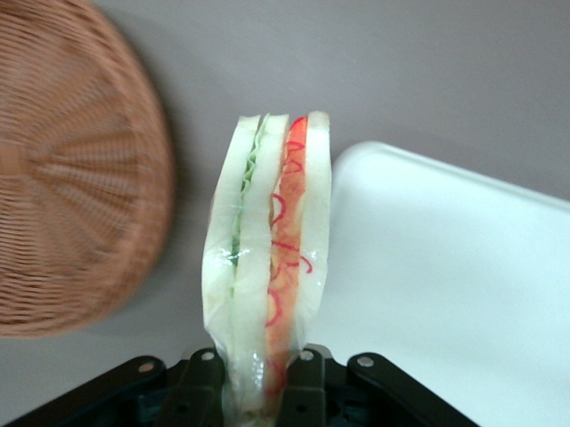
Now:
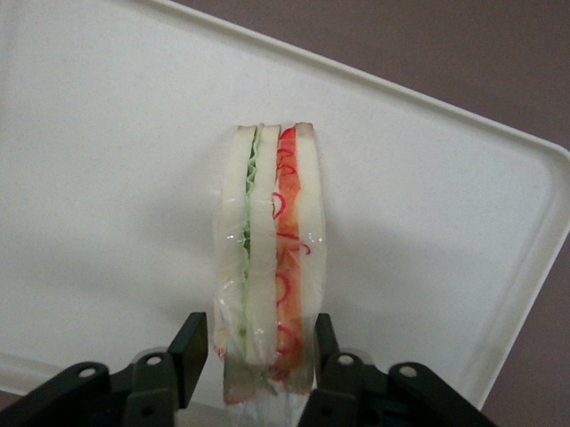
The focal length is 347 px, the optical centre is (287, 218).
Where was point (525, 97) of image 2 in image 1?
out of view
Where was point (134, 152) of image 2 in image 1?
[416, 257]
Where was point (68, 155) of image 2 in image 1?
[370, 259]
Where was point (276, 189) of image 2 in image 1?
moved
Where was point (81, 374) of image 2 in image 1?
on the gripper
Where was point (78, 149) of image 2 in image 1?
[378, 255]
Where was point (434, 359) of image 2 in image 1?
out of view
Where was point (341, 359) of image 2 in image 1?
on the gripper
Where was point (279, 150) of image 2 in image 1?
moved
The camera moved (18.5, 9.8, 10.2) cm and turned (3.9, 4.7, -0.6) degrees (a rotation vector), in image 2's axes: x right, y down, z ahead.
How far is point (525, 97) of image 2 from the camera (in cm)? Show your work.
Same point in image 1: out of view, so can't triangulate
Depth ≈ 21.7 cm
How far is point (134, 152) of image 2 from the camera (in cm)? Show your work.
Same point in image 1: (416, 257)
Lens distortion: small
With the camera's turn undone = (416, 257) rotated by (-3.9, -4.7, 0.6) degrees = (385, 281)
Shift in x = 385 - 134 = 251 px
Pixels from centre = 385 - 287 = 98 px
Depth = (focal length * move right - pixels from centre * move ahead) / shift = (347 * 18.5 - 98 * 10.2) / 251 = (6419.5 - 999.6) / 251 = 5419.9 / 251 = 21.6 cm
